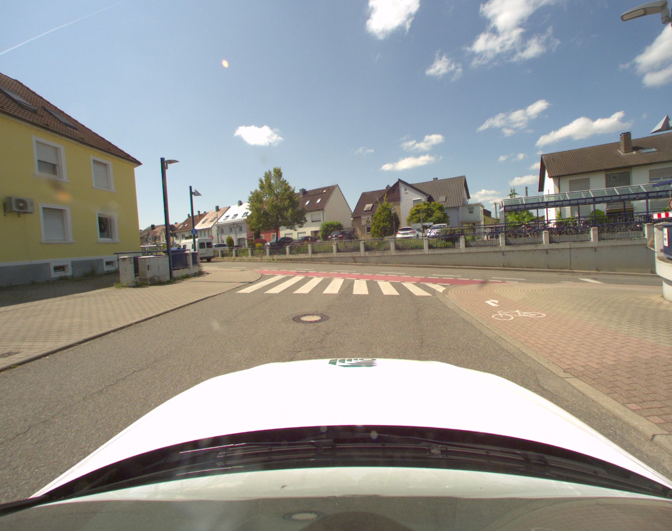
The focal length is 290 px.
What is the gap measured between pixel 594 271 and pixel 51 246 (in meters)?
29.3

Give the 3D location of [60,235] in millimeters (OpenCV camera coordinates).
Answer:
(-13577, -1509, 14962)

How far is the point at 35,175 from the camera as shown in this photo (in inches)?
537

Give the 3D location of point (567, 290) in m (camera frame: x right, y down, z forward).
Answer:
(7.10, 0.75, 8.69)

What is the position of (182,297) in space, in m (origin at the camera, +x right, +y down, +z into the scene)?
(-4.57, 0.93, 9.05)

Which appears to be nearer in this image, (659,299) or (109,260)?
(659,299)

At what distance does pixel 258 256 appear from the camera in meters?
29.7

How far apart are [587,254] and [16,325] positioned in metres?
24.9

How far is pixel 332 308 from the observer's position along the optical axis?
23.6 ft

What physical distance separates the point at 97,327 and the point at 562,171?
42120mm

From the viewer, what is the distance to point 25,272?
13174 millimetres

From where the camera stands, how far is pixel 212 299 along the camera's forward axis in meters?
9.13

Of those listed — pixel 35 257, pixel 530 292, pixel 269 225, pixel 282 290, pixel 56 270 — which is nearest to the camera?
pixel 530 292

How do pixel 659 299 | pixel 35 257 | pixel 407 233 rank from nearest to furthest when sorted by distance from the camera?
pixel 659 299 → pixel 35 257 → pixel 407 233

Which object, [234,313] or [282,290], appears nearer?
[234,313]

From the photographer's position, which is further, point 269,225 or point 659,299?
point 269,225

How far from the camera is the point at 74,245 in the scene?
15516 mm

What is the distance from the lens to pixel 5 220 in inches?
491

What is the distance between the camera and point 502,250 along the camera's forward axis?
1935 cm

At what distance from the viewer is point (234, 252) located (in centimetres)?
3173

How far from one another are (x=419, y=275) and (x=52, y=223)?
18260 mm

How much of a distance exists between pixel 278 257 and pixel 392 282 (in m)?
17.7

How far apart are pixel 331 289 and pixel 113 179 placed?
16509 mm
